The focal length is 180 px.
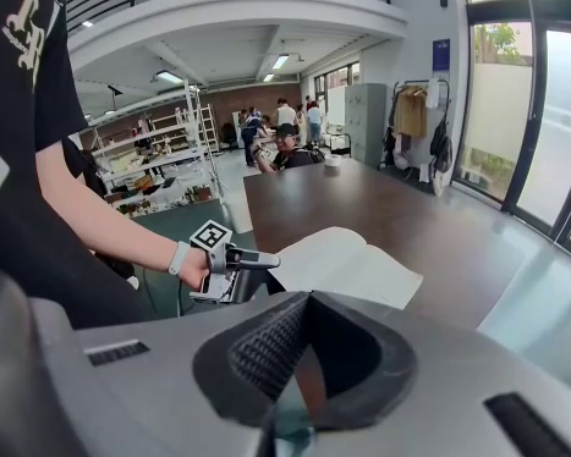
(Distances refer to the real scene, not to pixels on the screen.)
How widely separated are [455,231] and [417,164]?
2.77 metres

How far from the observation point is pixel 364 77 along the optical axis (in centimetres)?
301.0

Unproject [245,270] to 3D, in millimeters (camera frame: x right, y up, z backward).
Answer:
(-85, -89, -390)

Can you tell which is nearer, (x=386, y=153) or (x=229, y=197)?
(x=229, y=197)

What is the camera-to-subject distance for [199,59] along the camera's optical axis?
3.08 meters

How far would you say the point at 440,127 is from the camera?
162.2cm

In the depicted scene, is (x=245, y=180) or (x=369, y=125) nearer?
(x=245, y=180)

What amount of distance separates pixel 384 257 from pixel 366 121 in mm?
3475

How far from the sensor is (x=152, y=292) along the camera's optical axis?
1.55 m

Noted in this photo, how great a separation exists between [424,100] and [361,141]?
148.9cm

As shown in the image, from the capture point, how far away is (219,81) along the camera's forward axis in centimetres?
474.8

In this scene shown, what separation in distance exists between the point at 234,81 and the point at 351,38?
12.656 ft

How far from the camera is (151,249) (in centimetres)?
30.7

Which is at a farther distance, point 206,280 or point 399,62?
point 399,62

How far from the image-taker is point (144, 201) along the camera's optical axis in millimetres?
3093

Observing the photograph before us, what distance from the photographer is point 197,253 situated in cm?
35.2

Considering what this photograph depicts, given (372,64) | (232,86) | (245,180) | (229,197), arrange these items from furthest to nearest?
(232,86) > (372,64) > (229,197) > (245,180)

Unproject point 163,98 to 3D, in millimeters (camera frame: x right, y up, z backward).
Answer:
(-1654, 1615, -1861)

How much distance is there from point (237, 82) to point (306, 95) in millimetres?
2269

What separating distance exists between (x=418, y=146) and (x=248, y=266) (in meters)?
3.29

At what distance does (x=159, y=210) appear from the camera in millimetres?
2908

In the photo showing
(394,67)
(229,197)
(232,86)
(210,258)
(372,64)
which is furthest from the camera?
(232,86)

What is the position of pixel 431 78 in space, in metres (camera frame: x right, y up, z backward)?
(2.070, 2.142, -1.646)
